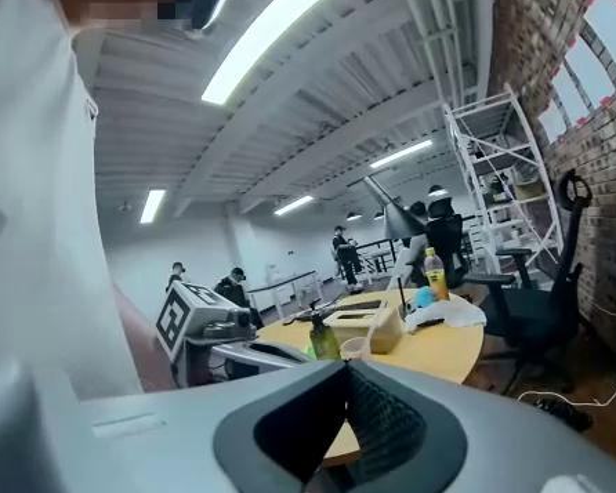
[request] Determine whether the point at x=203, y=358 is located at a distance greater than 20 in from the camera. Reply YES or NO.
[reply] NO
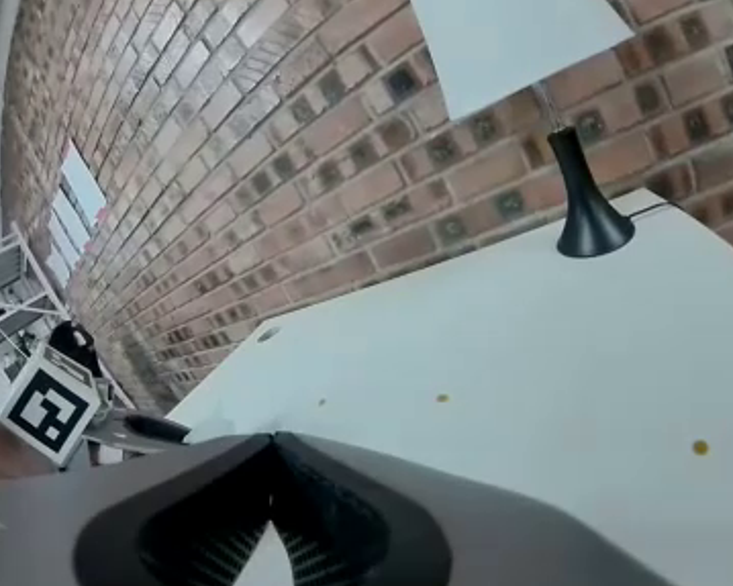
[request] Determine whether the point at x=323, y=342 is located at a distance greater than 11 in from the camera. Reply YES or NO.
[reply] YES
